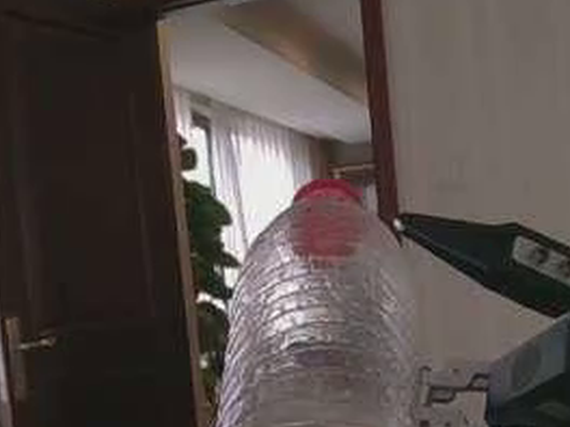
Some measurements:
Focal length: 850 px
**In terms of distance from the camera, does the surface at [195, 212] exceed the surface at [402, 74]? (Y/N)**
Y

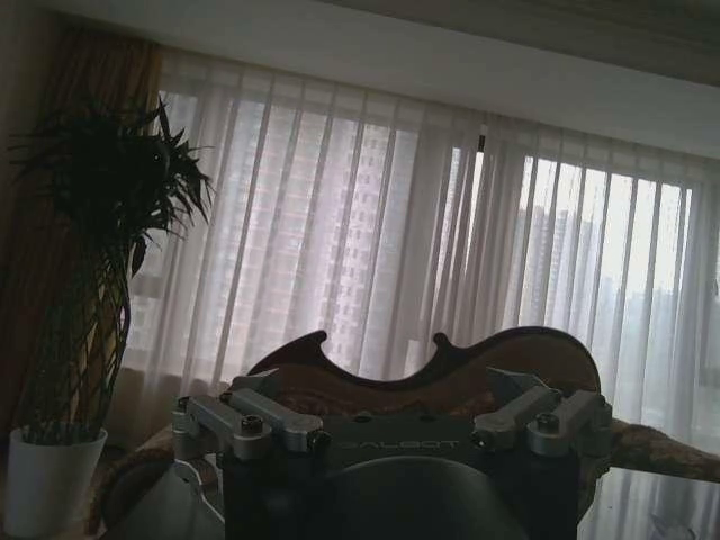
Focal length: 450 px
**In terms of distance from the camera, does the surface at [136, 369] exceed the surface at [704, 110]? (Y/N)**
Y

